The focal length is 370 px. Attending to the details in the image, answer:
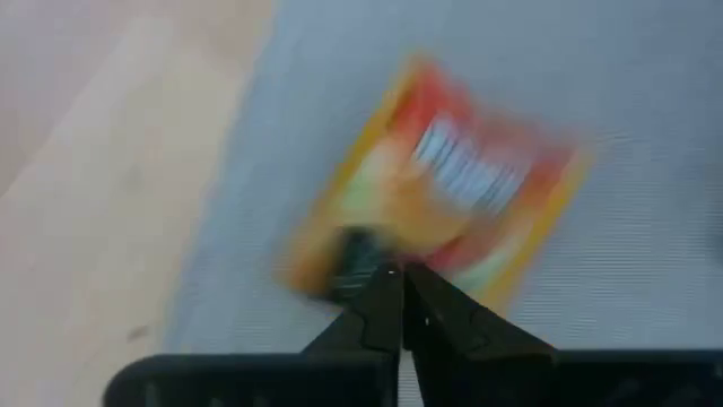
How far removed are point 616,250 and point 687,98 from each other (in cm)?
5.3

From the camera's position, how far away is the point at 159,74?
0.11 metres

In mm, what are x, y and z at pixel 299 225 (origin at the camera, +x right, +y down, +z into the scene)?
(-20, 6, 111)

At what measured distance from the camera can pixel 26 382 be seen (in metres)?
0.11

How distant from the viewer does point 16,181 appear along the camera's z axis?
10.9 centimetres

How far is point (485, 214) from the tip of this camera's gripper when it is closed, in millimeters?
31

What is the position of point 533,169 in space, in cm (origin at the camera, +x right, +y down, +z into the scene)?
(5.2, -1.2, 11.2)

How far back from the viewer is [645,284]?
0.12 metres

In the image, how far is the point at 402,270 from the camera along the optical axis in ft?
0.32

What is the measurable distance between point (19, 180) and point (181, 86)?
0.184 ft

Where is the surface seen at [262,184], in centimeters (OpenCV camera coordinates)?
(-3.1, -0.7, 11.1)

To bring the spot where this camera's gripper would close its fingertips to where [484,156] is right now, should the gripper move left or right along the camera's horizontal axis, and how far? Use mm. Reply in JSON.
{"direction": "right", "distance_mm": 26}

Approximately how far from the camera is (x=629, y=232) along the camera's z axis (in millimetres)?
116

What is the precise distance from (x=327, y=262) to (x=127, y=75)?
82 mm

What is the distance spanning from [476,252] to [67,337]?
128 millimetres

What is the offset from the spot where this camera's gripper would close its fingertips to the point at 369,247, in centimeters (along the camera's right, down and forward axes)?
(-0.9, -0.7, 0.0)

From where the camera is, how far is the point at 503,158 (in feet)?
0.36

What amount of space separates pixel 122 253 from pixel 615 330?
0.16 m

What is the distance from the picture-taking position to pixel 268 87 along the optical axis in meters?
0.11

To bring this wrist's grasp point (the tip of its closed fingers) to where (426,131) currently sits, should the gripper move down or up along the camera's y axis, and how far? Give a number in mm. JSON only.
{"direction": "up", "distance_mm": 41}

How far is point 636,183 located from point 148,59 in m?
0.16

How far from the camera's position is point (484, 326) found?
0.07 m
